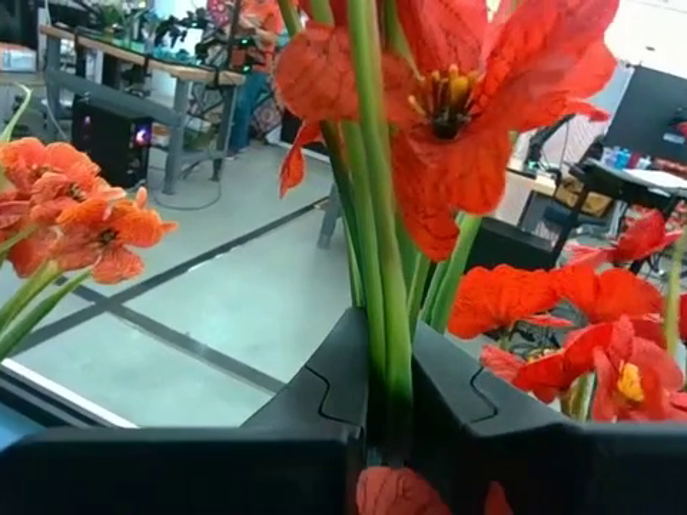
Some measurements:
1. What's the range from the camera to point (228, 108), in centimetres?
The depth is 342 centimetres.
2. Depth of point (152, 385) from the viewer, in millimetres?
Approximately 1603 millimetres.
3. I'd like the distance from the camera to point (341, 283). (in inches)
Depth: 105 inches.
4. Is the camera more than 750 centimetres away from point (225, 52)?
no
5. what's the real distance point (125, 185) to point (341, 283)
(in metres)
It's about 1.56 metres.
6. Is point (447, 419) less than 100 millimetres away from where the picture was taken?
yes
